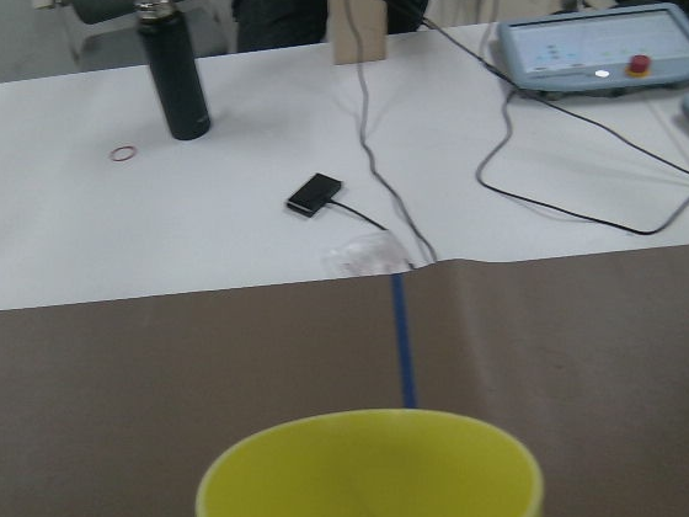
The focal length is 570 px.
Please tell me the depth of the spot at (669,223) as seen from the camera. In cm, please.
In camera coordinates, the spot at (669,223) has a depth of 67.8 centimetres.
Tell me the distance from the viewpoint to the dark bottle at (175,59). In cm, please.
From the viewpoint of this photo, the dark bottle at (175,59) is 81.4 centimetres away.
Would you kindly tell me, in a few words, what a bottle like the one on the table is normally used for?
Carrying drinks.
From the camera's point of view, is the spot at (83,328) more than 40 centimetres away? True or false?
true
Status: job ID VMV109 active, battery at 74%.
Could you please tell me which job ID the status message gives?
The job ID is VMV109.
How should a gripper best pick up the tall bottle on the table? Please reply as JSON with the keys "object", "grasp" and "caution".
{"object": "tall bottle", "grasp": "close around the middle of the body from the side", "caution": "keep it upright in case it contains liquid"}
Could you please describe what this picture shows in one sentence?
A white table holds a dark bottle, a small reddish ring, a small black box on a cable and a grey-blue device with a red button, while a yellow, round-rimmed object sits in front on a brown surface marked with a blue line.
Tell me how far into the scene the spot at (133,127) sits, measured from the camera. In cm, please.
The spot at (133,127) is at a depth of 92.2 centimetres.
